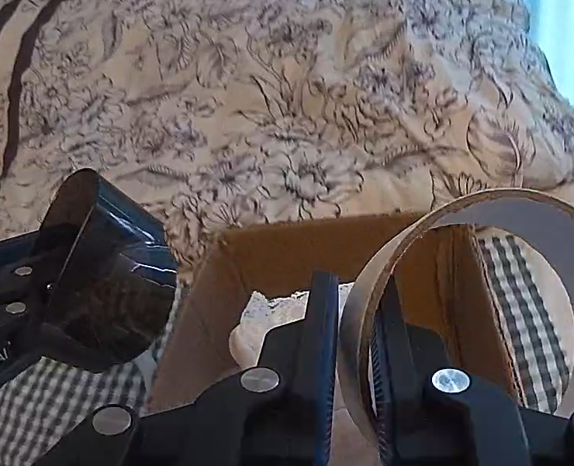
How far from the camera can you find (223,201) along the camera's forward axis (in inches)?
23.93

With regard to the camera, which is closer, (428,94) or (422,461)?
(422,461)

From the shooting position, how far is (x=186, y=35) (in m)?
0.806

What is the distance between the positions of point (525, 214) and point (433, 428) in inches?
3.12

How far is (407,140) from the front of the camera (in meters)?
0.581

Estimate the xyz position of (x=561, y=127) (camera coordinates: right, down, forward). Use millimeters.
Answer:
(384, -140, 582)

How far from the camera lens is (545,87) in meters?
0.638

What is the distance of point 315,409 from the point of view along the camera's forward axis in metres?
0.077

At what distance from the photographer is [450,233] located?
397 millimetres

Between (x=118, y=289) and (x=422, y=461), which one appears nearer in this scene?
(x=422, y=461)

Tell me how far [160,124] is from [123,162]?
0.090 meters

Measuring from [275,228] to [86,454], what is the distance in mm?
362

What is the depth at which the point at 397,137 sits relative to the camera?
589mm

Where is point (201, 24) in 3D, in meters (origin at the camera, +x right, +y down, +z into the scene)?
(-0.164, -0.370, 0.802)

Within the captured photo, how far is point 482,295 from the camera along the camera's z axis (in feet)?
1.092

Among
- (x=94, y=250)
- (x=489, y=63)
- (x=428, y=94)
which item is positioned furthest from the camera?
(x=489, y=63)

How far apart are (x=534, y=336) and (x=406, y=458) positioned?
0.440 metres

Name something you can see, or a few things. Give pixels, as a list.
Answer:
- cardboard tape ring (508, 295)
